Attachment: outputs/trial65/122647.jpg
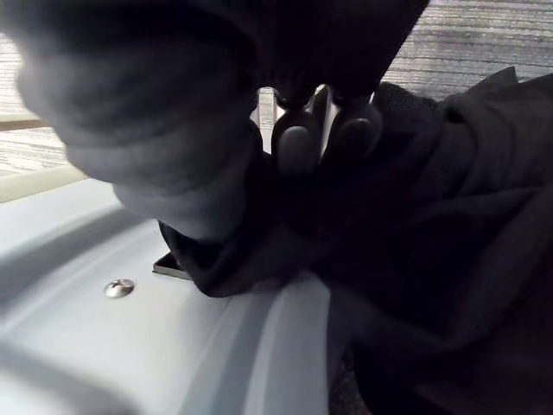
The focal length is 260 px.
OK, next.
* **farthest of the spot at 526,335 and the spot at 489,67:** the spot at 489,67
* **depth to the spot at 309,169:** 81 millimeters
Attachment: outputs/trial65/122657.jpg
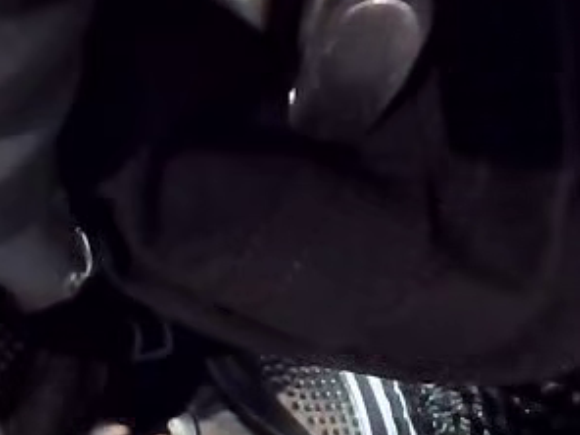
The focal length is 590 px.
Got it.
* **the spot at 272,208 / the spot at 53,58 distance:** 44 millimeters
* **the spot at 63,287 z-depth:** 97 millimeters
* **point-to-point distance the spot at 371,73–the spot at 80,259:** 55 millimeters
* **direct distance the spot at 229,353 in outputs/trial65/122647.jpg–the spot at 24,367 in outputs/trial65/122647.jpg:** 107 millimeters
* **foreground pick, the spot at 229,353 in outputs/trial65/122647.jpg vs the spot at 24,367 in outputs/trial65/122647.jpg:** the spot at 229,353 in outputs/trial65/122647.jpg
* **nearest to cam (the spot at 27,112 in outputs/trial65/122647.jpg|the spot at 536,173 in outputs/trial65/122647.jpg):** the spot at 536,173 in outputs/trial65/122647.jpg
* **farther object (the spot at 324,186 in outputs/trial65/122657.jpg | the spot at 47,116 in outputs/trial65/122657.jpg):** the spot at 324,186 in outputs/trial65/122657.jpg
